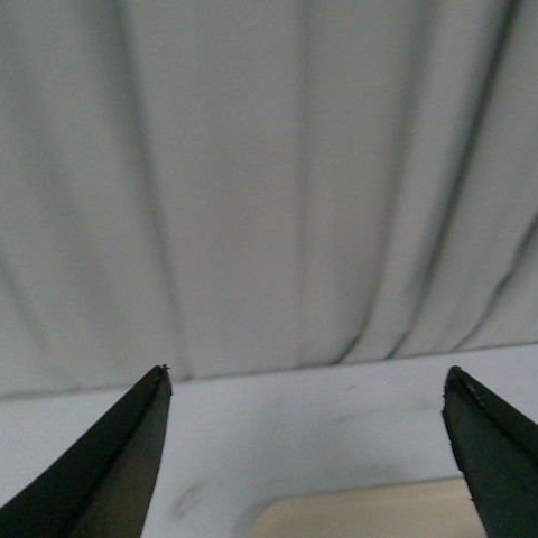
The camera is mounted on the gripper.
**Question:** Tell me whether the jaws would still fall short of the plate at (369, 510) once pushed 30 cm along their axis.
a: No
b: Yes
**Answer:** a

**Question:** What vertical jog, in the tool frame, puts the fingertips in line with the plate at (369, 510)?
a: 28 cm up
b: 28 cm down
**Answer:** b

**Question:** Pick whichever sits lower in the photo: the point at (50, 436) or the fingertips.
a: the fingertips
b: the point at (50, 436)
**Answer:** b

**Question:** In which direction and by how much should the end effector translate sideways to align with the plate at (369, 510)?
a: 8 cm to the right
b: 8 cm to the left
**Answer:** a

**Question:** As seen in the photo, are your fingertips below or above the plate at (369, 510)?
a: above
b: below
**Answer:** a

